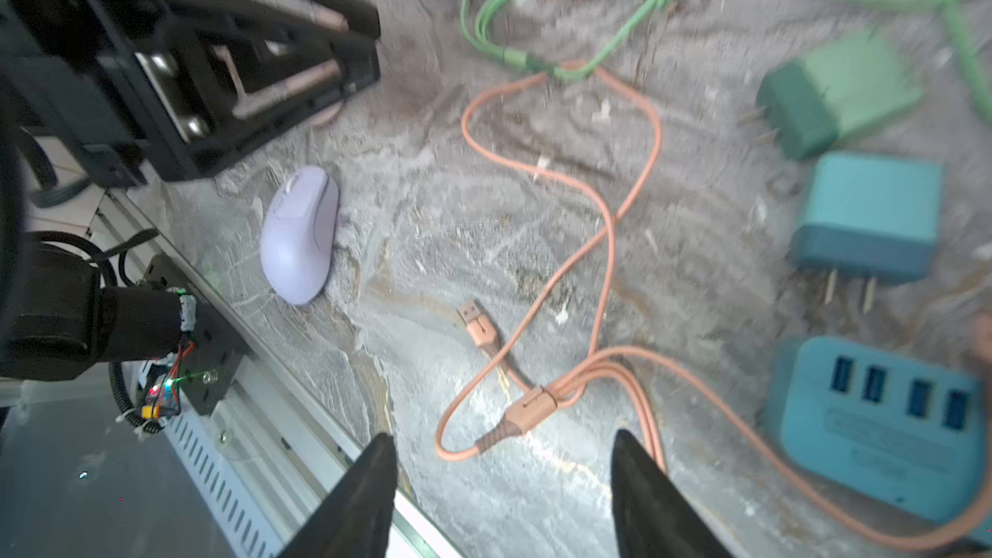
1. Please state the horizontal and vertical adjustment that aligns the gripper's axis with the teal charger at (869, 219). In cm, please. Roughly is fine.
Right 15cm and up 3cm
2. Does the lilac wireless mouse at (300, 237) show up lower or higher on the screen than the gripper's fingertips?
Higher
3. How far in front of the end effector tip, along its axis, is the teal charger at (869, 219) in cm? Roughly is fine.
~8cm
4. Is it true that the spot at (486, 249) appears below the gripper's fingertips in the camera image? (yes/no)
No
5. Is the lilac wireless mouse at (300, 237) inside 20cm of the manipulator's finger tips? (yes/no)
No
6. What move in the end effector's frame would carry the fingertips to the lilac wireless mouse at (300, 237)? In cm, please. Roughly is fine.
Left 17cm, down 4cm and forward 20cm
